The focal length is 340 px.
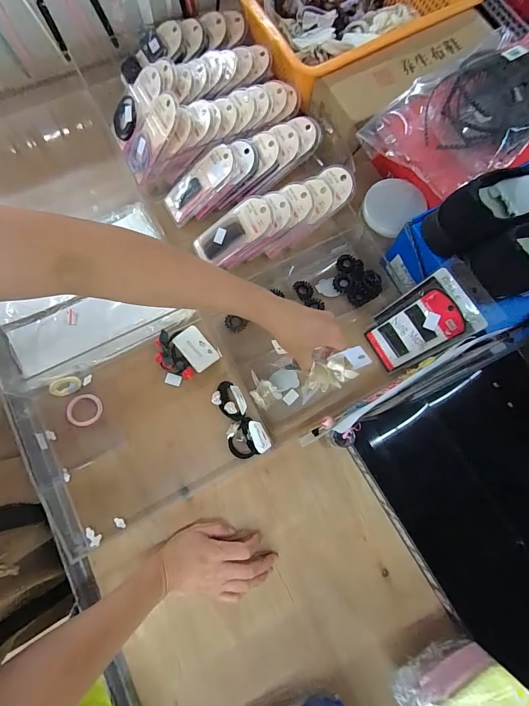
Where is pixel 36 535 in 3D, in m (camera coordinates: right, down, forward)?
(-0.297, 0.238, 0.445)

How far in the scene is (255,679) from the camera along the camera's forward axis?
1.429ft

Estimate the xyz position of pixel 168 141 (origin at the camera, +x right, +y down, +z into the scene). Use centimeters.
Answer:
(-15.1, -33.2, 53.8)

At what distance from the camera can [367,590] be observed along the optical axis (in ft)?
1.543

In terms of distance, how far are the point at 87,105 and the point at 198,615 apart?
2.901ft

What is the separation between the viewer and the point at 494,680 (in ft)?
1.180

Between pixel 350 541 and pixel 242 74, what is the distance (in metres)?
0.786

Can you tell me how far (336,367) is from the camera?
42.6cm

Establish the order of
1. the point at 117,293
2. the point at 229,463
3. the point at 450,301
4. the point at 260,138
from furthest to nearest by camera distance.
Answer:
the point at 260,138
the point at 229,463
the point at 450,301
the point at 117,293

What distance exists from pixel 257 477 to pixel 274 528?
0.073 metres

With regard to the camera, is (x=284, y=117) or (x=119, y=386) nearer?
(x=119, y=386)

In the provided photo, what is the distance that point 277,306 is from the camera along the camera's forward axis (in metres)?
0.377

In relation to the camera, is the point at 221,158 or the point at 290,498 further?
the point at 221,158

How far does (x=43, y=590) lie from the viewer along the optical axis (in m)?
0.470

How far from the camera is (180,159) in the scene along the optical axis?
1.847 ft

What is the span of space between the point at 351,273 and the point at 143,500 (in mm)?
473

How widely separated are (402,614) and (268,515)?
22.0 centimetres

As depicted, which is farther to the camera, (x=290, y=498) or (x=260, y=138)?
(x=260, y=138)

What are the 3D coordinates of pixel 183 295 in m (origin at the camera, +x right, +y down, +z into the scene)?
(-0.082, -0.058, 0.349)

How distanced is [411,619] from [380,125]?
704 millimetres

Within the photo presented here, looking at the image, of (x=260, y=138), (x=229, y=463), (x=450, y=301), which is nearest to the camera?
(x=450, y=301)

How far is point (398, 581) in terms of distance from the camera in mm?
473

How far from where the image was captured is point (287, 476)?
0.502 m
